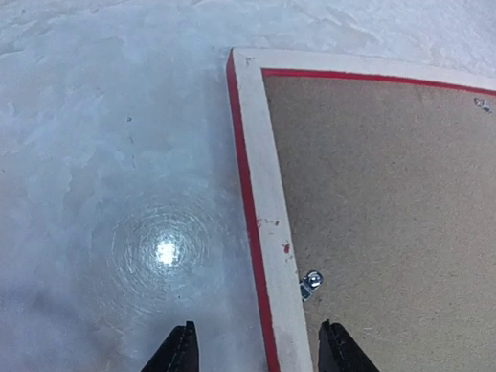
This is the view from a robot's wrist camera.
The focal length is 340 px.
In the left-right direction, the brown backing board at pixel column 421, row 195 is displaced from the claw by 4.0 inches to the right.
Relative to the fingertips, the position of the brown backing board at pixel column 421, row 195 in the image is higher.
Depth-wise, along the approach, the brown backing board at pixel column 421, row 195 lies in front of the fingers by 4.0 inches.
